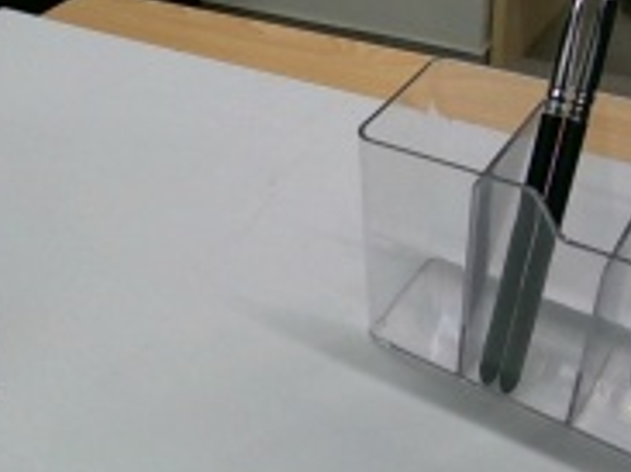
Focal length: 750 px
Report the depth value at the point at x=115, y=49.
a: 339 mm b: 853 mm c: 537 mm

c

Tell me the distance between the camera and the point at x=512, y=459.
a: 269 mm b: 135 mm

a

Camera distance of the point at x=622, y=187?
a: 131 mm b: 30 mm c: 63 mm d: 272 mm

d

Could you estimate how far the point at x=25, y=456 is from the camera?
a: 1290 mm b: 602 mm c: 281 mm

c

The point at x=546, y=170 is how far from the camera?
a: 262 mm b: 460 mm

a

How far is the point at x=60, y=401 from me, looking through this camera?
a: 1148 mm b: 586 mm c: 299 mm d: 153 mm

c

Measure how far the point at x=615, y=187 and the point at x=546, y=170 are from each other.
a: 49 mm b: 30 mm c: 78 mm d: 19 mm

b

